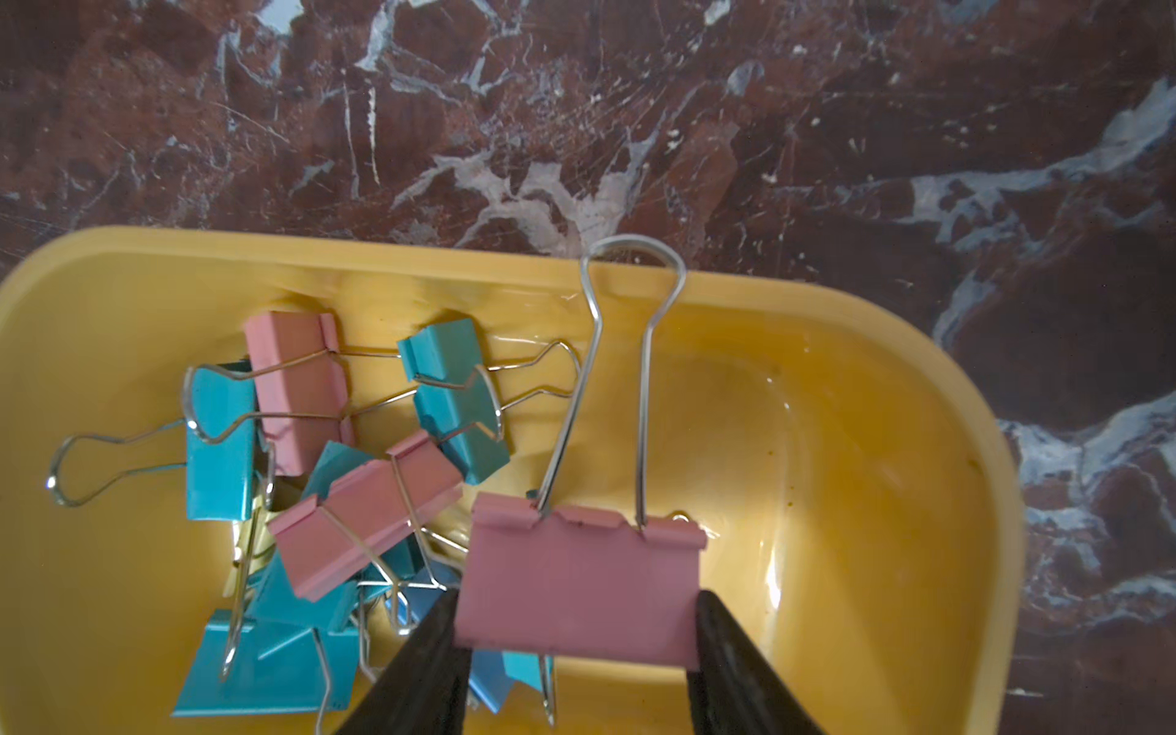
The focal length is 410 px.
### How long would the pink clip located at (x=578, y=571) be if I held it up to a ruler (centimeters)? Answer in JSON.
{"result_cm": 4.9}

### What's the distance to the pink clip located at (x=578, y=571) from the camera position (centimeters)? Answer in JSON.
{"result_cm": 8.7}

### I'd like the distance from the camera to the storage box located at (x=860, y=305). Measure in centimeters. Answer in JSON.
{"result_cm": 7.8}

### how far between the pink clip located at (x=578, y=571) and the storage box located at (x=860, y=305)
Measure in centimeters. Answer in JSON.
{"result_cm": 7.4}

